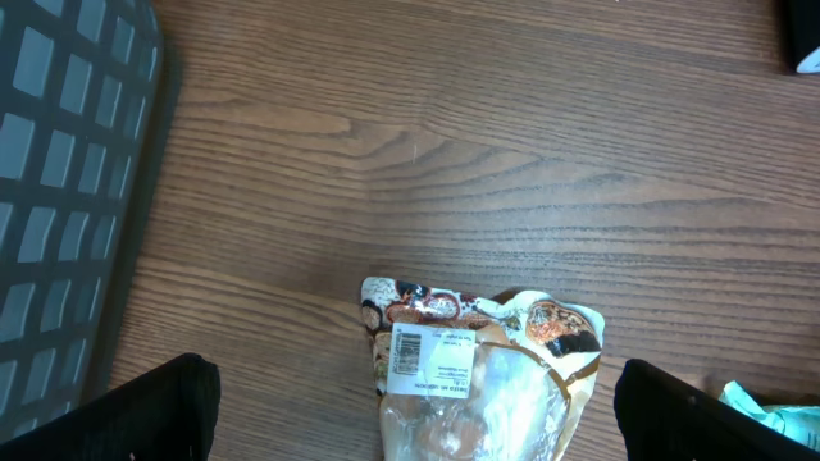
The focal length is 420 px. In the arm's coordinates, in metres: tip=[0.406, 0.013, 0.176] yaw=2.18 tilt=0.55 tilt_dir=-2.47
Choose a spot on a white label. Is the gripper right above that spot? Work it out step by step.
White label: pixel (431, 351)
Where the gripper would land: (420, 311)
Error right in the image ≈ 0.007 m
Error up in the image ≈ -0.022 m
Image right, in the arm's axes = (cos(yaw), sin(yaw)) = (cos(2.18), sin(2.18)) = (-0.572, 0.820)
Image up, in the arm's axes = (-sin(yaw), cos(yaw)) = (-0.820, -0.572)
Move = error right × image right + error up × image up = 0.007 × (-0.572, 0.820) + (-0.022) × (-0.820, -0.572) = (0.014, 0.018) m
Goal = tip + move = (0.406, 0.013) + (0.014, 0.018) = (0.420, 0.031) m
Length of the move = √(0.014² + 0.018²) = 0.023 m
Lined up (within 0.02 m)? 0.023 ≥ 0.02, so no
